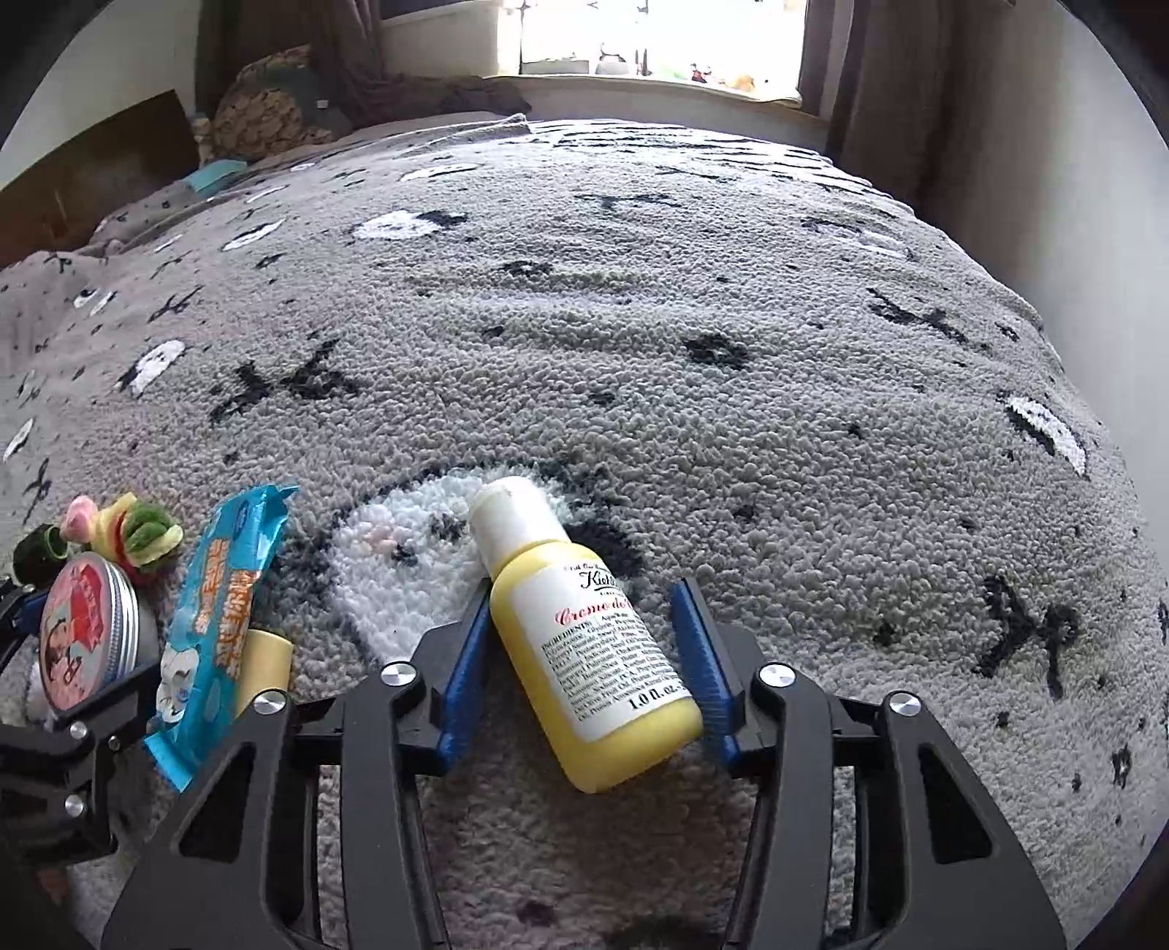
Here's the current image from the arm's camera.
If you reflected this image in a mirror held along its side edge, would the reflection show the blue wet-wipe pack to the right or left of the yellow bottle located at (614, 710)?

right

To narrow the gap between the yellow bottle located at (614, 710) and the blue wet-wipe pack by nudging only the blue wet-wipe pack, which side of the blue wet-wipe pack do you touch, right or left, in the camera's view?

left

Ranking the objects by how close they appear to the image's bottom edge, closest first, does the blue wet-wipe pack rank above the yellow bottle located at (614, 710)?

no

